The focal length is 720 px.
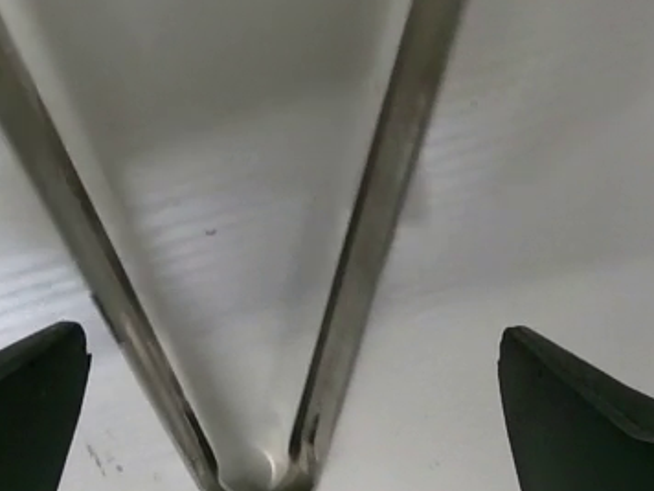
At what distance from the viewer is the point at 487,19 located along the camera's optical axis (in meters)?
0.145

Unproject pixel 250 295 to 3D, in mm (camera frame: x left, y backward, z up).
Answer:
(18, -168, -12)

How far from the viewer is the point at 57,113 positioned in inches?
5.38

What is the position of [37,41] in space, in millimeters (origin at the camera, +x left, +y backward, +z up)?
(52, -129, 37)

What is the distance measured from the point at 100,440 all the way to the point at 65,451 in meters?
0.045

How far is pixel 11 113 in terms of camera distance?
135mm

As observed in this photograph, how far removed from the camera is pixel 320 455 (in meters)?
0.202

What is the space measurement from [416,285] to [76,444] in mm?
94

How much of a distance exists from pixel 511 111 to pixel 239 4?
63 mm

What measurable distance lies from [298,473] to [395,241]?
0.078 m

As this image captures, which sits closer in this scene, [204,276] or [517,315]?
[204,276]

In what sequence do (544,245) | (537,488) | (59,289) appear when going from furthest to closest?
(544,245), (59,289), (537,488)

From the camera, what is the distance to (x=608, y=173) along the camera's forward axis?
0.171 m

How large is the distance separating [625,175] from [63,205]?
0.128m

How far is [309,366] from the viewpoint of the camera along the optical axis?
7.24 inches

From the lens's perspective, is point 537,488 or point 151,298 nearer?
point 537,488

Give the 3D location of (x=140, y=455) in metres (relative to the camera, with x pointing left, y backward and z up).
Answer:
(0.049, -0.187, -0.055)

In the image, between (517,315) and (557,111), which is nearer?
(557,111)

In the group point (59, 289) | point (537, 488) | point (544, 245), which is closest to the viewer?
point (537, 488)

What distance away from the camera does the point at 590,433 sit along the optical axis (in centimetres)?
10.0

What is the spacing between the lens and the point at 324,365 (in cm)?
18.4

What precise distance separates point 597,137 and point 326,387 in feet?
0.297

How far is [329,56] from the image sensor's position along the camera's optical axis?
0.142m
